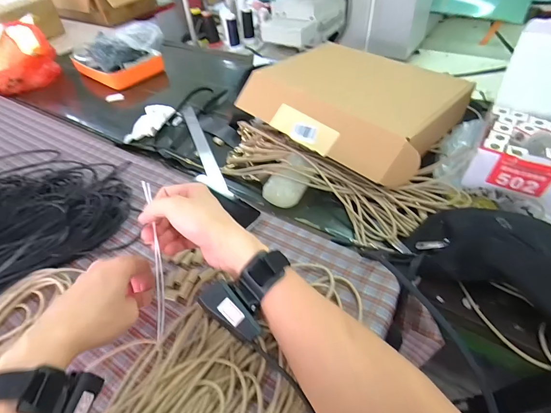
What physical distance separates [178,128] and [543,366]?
2.529 ft

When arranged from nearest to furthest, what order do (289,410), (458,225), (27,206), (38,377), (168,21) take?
(38,377) < (289,410) < (458,225) < (27,206) < (168,21)

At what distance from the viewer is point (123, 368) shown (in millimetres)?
368

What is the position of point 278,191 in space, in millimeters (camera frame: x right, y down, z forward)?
(5, -26, 551)

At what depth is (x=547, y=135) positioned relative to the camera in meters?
0.513

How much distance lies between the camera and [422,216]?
1.674 ft

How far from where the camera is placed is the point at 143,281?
16.63 inches

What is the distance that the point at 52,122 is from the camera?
79.4 centimetres

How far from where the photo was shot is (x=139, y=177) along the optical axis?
608mm

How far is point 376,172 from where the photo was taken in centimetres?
51.5

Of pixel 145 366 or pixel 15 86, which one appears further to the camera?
pixel 15 86

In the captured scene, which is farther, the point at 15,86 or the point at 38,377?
the point at 15,86

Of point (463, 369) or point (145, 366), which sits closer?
point (145, 366)

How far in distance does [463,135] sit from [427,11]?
598 mm

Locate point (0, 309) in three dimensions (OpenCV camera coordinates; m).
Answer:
(-0.354, 0.134, 0.414)

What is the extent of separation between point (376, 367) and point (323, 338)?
1.97 inches

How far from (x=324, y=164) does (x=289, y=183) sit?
0.246 ft

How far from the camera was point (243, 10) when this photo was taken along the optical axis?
120.5 centimetres

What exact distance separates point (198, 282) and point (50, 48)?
1043mm

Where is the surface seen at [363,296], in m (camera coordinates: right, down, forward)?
(0.110, 0.112, 0.398)

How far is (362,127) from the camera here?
54.5 cm

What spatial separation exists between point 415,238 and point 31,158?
76.7cm

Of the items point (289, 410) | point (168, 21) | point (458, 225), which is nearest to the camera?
point (289, 410)
